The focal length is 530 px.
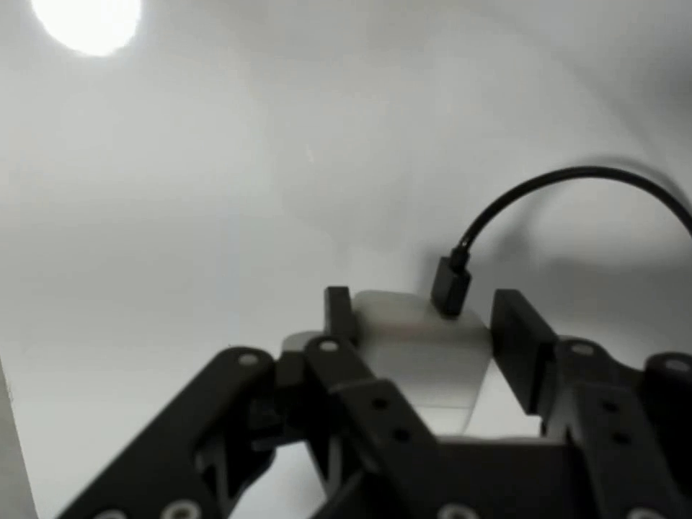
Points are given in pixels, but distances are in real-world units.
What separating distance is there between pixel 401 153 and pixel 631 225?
0.096 m

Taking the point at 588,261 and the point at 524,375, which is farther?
the point at 588,261

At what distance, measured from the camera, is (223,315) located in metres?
0.242

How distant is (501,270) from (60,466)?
0.823 feet

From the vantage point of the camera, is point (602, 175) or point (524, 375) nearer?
point (524, 375)

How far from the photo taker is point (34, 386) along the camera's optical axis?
0.867ft

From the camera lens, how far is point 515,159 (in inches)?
8.18

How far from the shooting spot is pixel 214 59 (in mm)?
202

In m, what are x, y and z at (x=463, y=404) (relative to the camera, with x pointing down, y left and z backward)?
(0.048, -0.038, -0.174)

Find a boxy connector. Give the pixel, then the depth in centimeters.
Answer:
[450,287], 17.7 centimeters

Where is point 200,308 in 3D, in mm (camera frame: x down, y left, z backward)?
(23, 67, -241)

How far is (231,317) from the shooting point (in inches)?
9.51

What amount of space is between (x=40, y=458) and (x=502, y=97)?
29.1 cm

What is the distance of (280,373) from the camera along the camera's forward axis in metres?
0.121

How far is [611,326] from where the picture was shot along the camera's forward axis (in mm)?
230

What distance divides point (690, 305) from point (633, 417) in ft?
0.521

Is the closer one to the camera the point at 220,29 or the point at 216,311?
the point at 220,29

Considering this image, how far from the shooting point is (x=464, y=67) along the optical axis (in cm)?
19.7
